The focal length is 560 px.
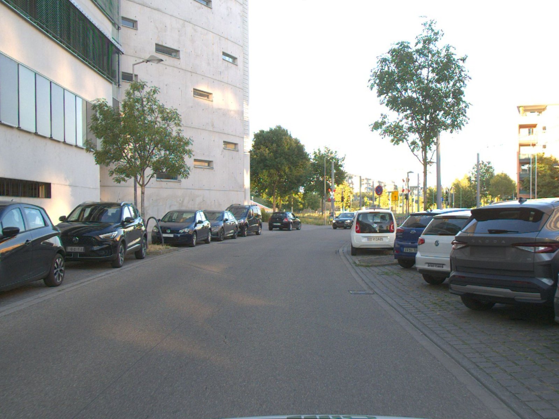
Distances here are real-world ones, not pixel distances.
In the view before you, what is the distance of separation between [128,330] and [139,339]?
489mm

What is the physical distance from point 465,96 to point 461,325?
10657mm

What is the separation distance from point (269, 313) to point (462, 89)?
11113 mm

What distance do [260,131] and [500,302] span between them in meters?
61.5

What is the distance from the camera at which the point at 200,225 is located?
24.2 m

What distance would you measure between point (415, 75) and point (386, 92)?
1.26 metres

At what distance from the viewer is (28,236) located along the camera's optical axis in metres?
9.85

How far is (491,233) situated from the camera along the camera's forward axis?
7638 mm

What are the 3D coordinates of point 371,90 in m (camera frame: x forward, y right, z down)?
(18.40, 3.02, -3.71)

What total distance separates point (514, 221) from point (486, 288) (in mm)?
952

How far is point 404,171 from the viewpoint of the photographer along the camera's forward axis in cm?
5255

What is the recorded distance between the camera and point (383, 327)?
25.3ft

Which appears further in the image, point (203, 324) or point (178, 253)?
point (178, 253)

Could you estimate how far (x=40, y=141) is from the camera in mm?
22064

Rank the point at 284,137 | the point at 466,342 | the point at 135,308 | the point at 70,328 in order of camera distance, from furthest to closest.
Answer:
the point at 284,137 → the point at 135,308 → the point at 70,328 → the point at 466,342

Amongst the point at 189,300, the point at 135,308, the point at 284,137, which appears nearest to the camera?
the point at 135,308

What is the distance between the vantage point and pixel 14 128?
19.9 meters

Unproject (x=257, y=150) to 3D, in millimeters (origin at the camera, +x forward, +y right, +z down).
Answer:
(67571, -2652, -6715)

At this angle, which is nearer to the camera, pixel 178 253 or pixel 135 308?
pixel 135 308

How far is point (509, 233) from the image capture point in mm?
7374

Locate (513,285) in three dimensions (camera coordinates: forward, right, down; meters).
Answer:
(7.29, 3.06, 0.95)

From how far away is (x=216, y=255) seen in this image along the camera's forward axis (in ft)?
63.0
